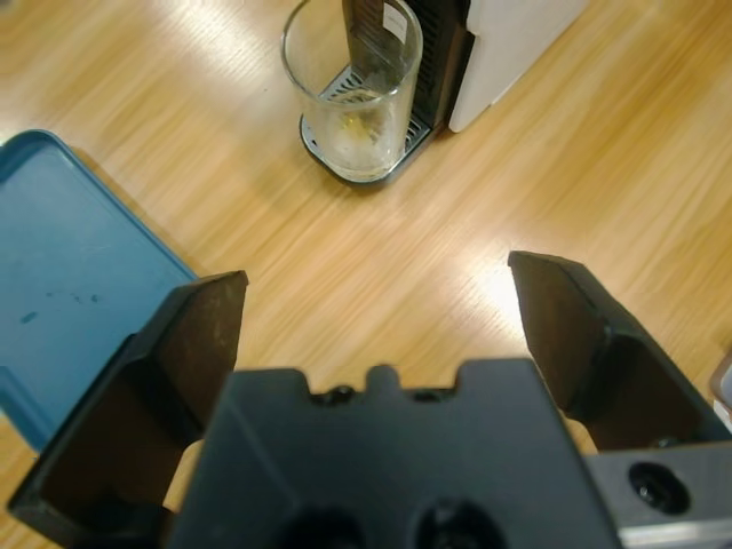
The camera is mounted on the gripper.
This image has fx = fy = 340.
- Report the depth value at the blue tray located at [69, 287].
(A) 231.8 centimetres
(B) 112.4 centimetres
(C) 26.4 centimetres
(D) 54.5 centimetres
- C
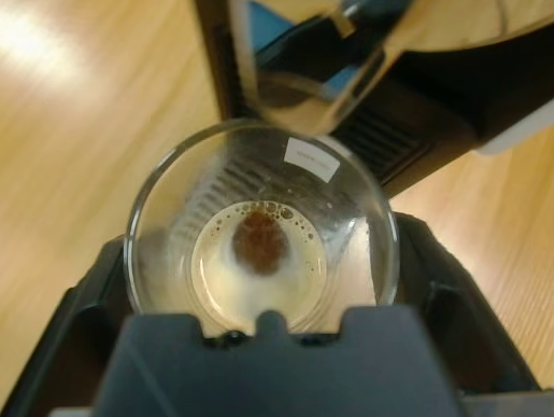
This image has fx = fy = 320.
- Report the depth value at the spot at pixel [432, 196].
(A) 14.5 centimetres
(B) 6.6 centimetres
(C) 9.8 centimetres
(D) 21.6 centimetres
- D
